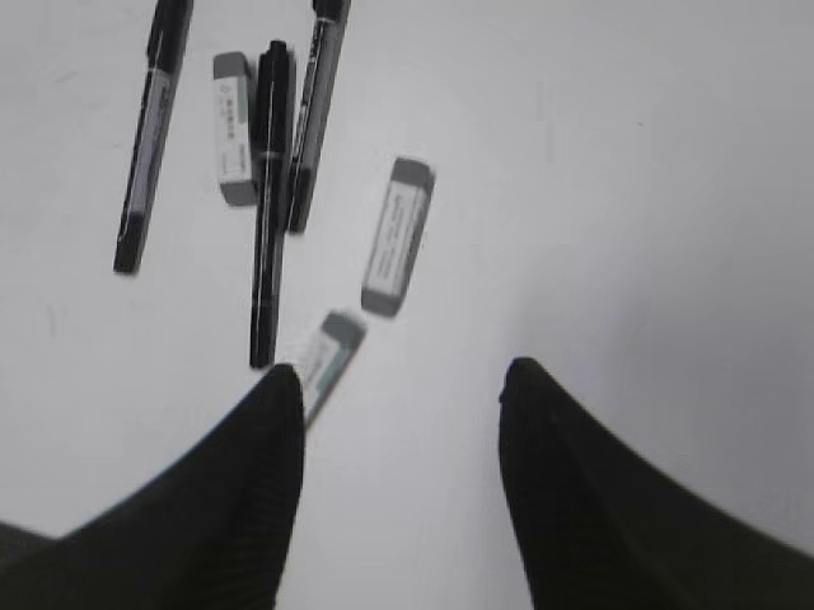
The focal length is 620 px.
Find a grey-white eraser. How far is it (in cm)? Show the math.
Position in the image: (233, 76)
Edge pixels: (231, 52), (237, 205)
Apparent size = √((237 − 231)² + (205 − 52)²) = 153 px
True size ≈ 6.3 cm
Depth = focal length × true size / apparent size = 620 × 6.3 / 153 = 25.5 cm
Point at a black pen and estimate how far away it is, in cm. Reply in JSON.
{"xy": [168, 34], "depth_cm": 27.1}
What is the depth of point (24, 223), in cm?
28.4
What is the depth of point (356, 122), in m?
0.26
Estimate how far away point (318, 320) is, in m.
0.26
